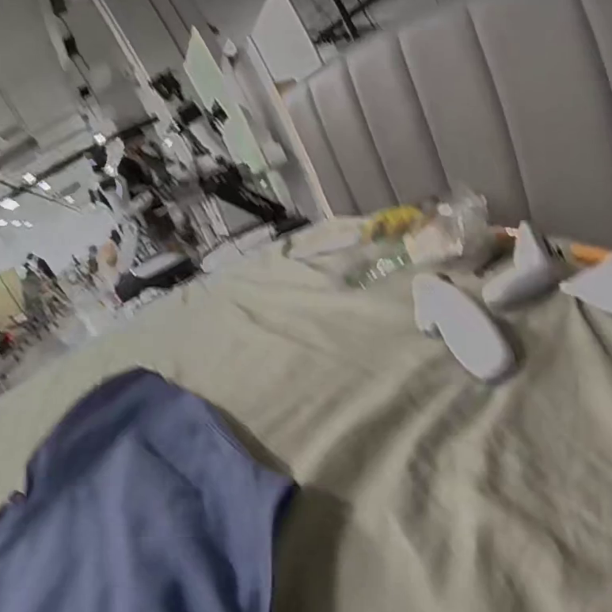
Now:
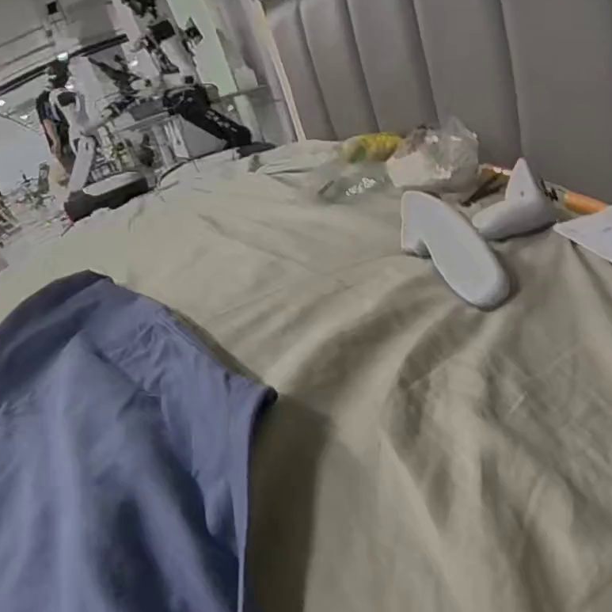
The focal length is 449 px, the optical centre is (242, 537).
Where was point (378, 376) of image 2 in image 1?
[391, 461]
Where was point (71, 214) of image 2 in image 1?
[121, 295]
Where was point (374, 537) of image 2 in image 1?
[381, 609]
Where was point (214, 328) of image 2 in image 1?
[250, 422]
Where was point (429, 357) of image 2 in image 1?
[437, 439]
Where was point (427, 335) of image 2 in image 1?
[436, 418]
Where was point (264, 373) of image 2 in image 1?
[292, 463]
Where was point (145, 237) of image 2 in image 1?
[189, 331]
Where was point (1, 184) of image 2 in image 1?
[53, 266]
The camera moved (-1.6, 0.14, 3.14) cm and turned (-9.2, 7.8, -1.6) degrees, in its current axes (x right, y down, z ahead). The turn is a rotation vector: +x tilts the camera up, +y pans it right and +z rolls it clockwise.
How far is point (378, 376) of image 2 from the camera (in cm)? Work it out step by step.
Match in image 1: (391, 461)
Lens distortion: too large to triangulate
Depth ~ 21.1 cm
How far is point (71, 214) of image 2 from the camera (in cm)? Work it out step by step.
Match in image 1: (121, 295)
Lens distortion: too large to triangulate
Depth ~ 291.3 cm
